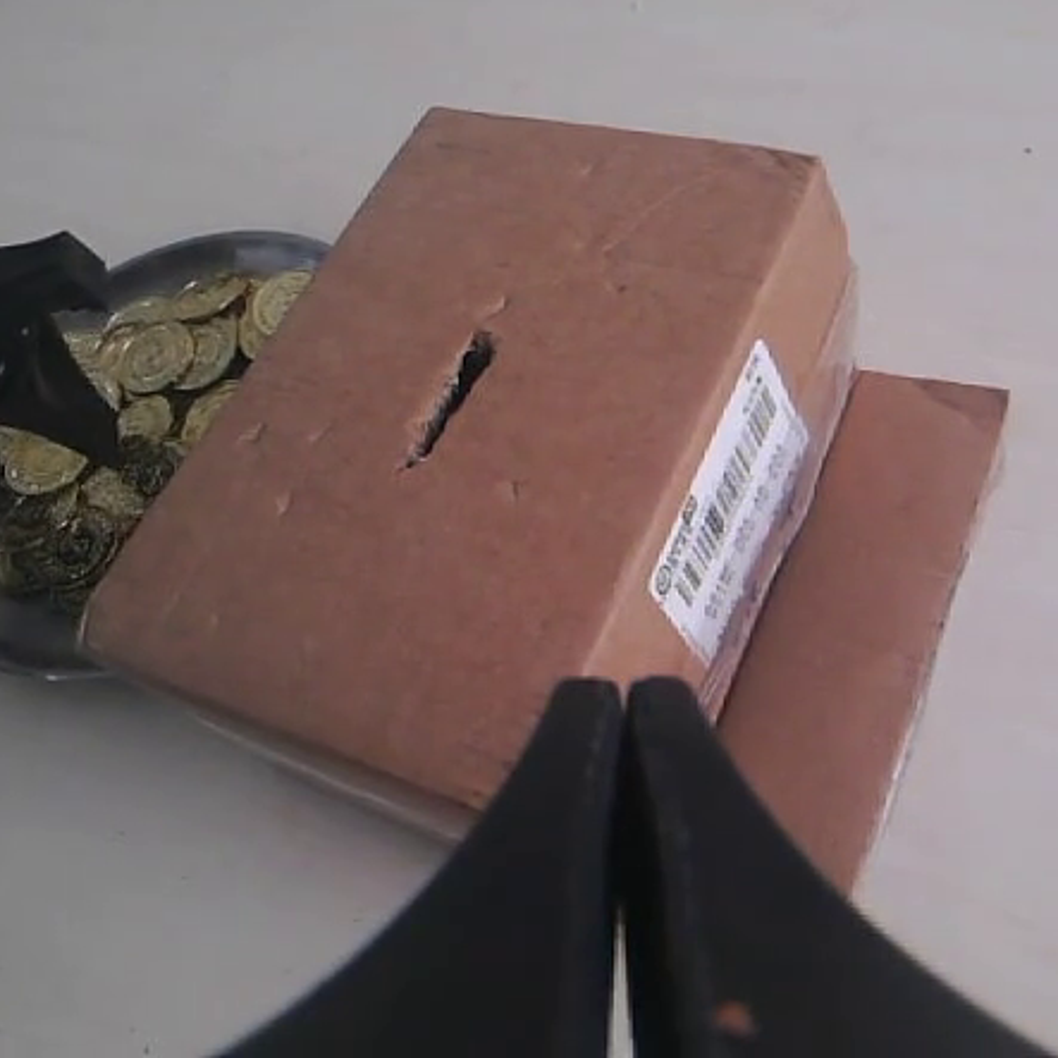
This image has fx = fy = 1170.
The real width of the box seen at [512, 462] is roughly 6 inches.
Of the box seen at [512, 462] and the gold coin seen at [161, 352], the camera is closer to the box.
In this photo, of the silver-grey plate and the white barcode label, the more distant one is the silver-grey plate.
